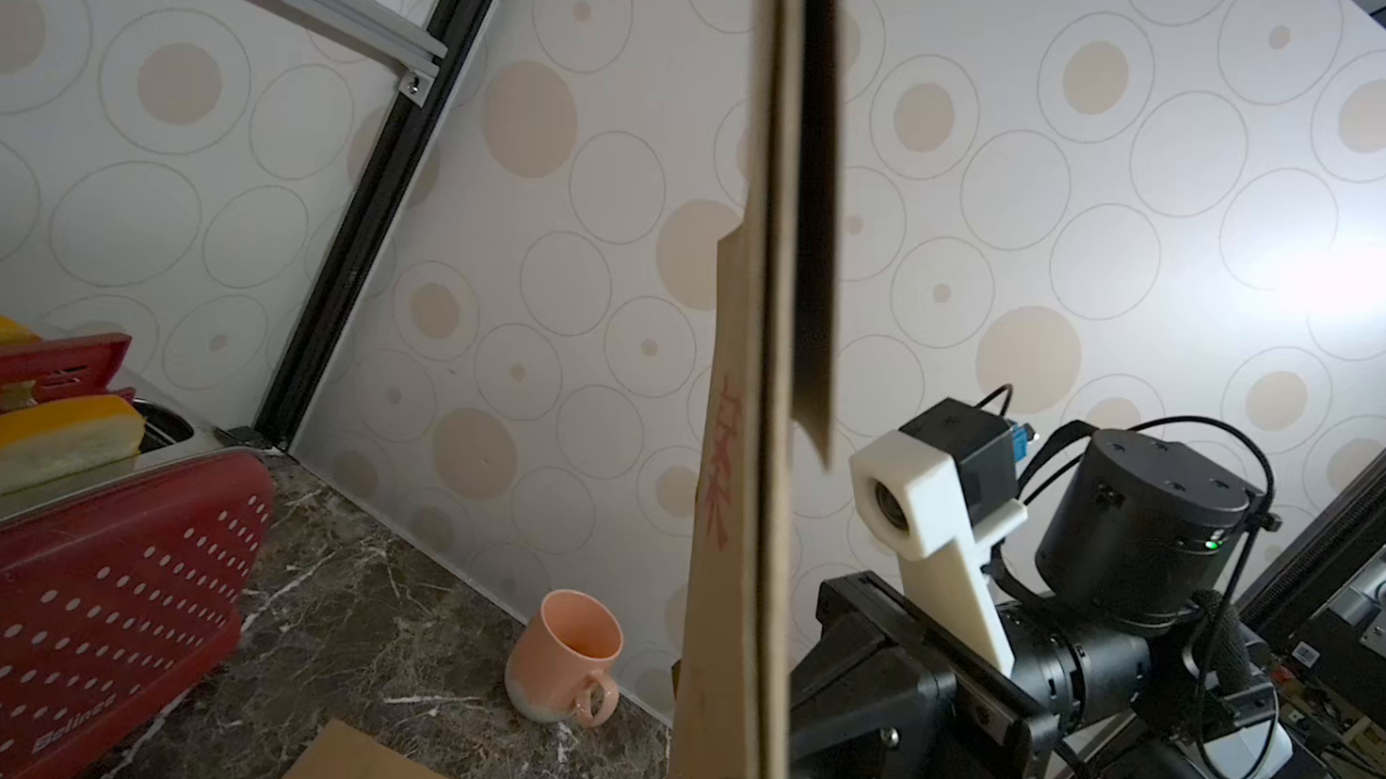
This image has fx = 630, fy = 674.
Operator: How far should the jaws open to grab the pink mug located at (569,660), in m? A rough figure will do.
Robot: About 0.10 meters.
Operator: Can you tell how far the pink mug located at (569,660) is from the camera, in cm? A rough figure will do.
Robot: It's roughly 58 centimeters from the lens.
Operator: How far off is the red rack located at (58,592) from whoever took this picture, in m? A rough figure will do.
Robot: The camera is 0.30 meters from the red rack located at (58,592).
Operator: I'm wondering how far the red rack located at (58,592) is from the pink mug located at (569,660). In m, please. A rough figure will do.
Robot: Around 0.35 meters.
